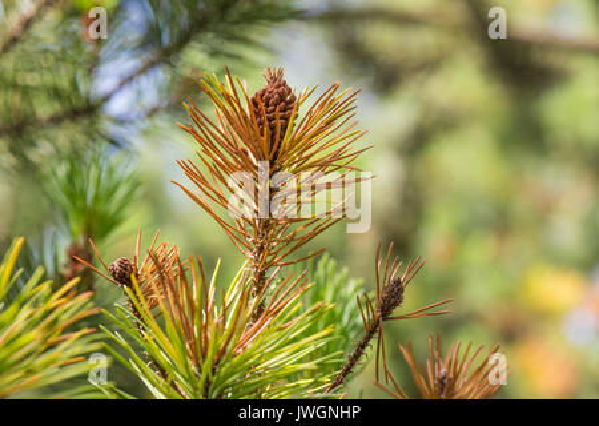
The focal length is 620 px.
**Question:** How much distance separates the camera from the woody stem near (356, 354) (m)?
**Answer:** The camera is separated from the woody stem near (356, 354) by 0.271 m.

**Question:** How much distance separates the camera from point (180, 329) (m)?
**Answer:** The camera is separated from point (180, 329) by 0.234 m.

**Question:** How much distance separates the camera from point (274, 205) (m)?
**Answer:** The camera is separated from point (274, 205) by 0.278 m.

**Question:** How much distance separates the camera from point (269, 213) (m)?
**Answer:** The camera is separated from point (269, 213) by 0.278 m.

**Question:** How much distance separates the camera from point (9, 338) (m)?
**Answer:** The camera is separated from point (9, 338) by 0.214 m.

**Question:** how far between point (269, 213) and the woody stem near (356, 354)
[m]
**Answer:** The segment joining point (269, 213) and the woody stem near (356, 354) has a length of 0.073 m.

